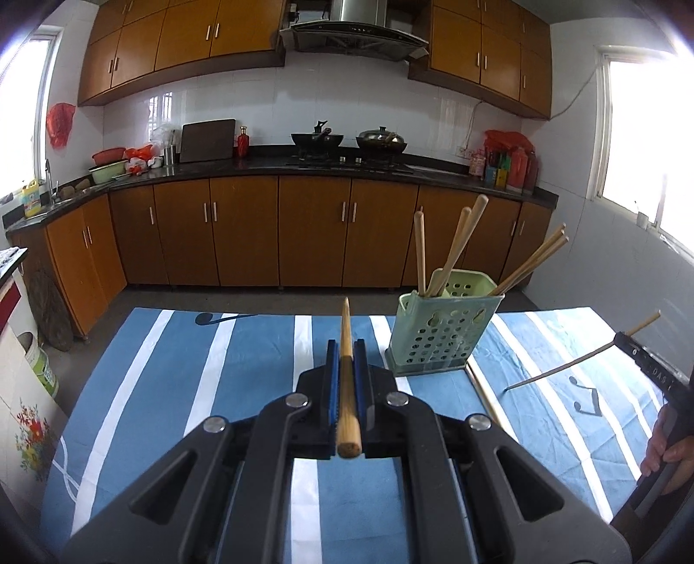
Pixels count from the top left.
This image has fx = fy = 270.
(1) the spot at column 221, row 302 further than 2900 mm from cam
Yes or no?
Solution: no
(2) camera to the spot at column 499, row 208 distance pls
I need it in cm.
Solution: 149.1
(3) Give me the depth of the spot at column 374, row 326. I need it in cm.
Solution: 45.7
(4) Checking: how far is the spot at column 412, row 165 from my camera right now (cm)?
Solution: 185.2
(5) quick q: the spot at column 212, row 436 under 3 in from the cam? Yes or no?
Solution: yes
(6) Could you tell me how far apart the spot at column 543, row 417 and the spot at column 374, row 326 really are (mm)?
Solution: 333
